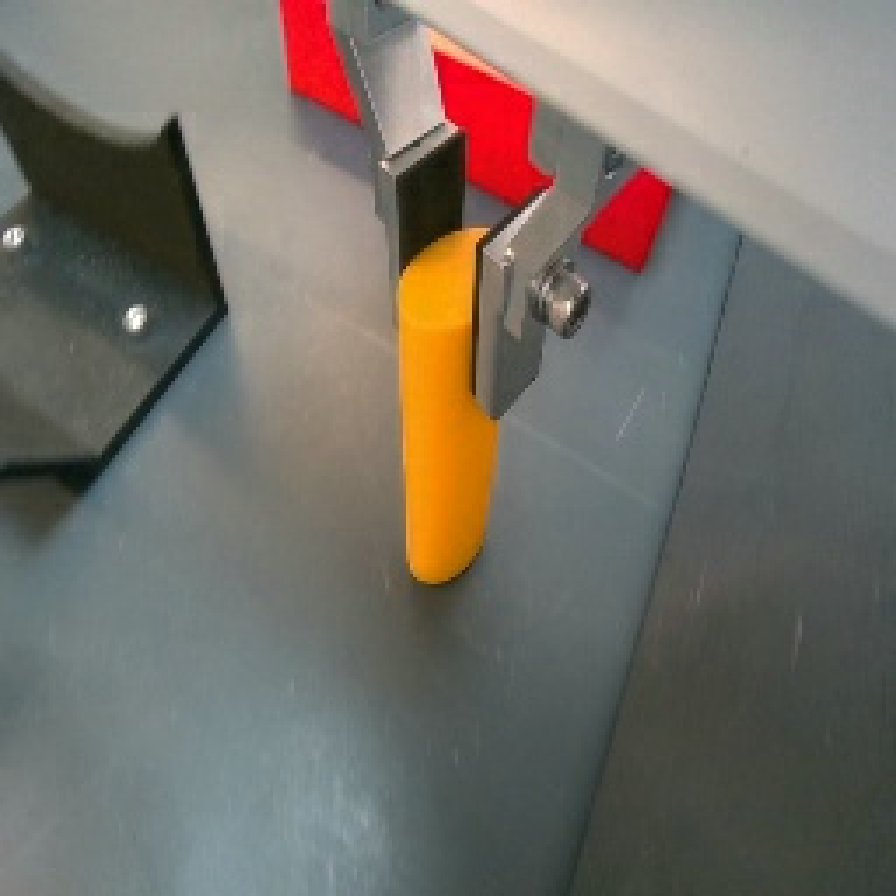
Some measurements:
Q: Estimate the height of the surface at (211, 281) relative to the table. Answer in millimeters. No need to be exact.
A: ~17 mm.
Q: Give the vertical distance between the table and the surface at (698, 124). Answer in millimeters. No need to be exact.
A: ~159 mm.
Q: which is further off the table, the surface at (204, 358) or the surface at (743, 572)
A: The surface at (743, 572).
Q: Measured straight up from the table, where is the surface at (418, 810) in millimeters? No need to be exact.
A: ~0 mm.
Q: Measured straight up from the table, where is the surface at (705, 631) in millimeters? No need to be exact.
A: ~26 mm.
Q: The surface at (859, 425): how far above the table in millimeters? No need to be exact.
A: ~54 mm.
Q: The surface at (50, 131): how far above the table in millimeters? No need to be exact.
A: ~47 mm.
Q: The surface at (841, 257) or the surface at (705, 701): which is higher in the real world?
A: The surface at (841, 257).
